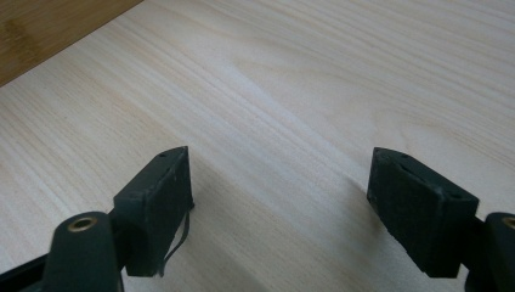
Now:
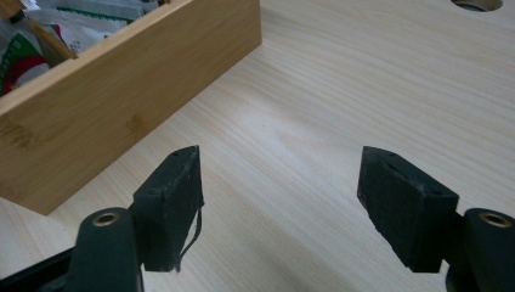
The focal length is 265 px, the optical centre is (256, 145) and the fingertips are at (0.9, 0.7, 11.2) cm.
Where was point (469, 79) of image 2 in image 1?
out of view
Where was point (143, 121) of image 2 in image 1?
[31, 34]
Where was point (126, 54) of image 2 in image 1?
out of view
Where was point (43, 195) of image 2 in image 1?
out of view
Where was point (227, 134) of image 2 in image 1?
[162, 59]
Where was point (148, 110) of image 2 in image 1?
[36, 17]
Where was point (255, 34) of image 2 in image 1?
out of view
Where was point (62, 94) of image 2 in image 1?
out of view
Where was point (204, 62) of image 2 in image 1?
out of view
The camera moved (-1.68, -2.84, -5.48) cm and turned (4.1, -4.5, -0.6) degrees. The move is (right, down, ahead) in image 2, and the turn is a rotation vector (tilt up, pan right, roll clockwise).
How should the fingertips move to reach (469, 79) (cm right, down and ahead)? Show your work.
In image 1: out of view, so can't triangulate
Depth by eye: about 22.3 cm
Right of the camera: about 18.1 cm
Down from the camera: about -5.6 cm
Offset = (right, down, depth) - fingertips = (18.1, -5.6, 22.3) - (0.9, 0.7, 11.2) = (17.2, -6.3, 11.1) cm
Would the fingertips close on that exact spot? no
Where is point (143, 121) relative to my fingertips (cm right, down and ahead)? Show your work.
In image 1: (31, 34)
Lens distortion: small
Corrected for the turn = (31, 34) rotated by (-4.1, 4.5, 0.6) degrees = (71, 59)
Parallax in x = 71 - 143 = -72 px
Pixels from centre = 71 - 256 = -185 px
Depth = (focal length * move right - pixels from centre * move ahead) / parallax = (265 * (-1.68) - (-185) * (-5.48)) / (-72) = (-445.2 - 1013.8) / (-72) = -1459 / (-72) = 20.3 cm
Right of the camera = (x - centre x) * depth / focal length = (143 - 256) * 20.3 / 265 = -8.7 cm
Down from the camera = (y - centre y) * depth / focal length = (121 - 145) * 20.3 / 265 = -1.8 cm
Offset = (right, down, depth) - fingertips = (-8.7, -1.8, 20.3) - (0.9, 0.7, 11.2) = (-9.6, -2.5, 9.1) cm
Would the fingertips close on that exact spot? no
